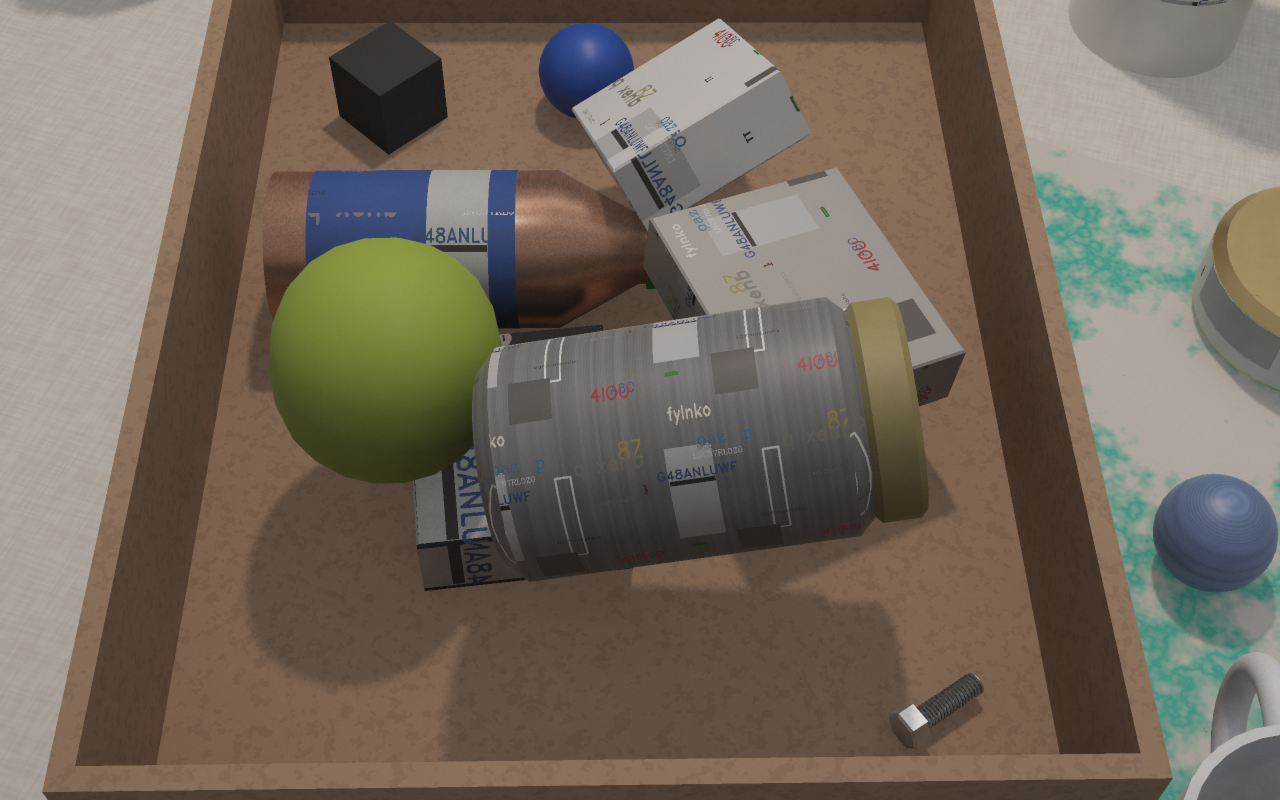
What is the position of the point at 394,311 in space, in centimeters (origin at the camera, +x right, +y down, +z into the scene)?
(-7.3, -2.6, 47.9)

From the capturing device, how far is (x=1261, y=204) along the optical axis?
24.04 inches

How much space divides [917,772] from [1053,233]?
291 mm

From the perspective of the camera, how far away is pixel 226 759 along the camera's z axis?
50.4 cm

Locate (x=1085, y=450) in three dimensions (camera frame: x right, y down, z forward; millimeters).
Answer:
(137, 16, 492)

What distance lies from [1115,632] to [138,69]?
1.572 ft

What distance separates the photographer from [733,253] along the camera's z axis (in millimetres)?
550

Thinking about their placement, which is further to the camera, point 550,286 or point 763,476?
point 550,286

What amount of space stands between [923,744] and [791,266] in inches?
6.50

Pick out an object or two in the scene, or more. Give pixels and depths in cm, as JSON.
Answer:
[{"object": "box", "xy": [691, 121], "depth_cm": 56.0}, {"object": "bottle", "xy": [474, 217], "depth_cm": 56.7}]

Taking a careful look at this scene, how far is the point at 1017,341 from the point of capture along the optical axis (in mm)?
558

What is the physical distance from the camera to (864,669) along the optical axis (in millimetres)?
526

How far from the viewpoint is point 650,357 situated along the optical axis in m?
0.454

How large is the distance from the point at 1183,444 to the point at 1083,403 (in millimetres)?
103

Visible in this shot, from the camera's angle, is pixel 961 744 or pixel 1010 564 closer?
pixel 961 744

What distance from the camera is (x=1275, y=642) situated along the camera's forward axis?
21.15 inches

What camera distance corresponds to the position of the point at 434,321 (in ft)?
1.582

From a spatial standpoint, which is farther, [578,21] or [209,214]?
[578,21]
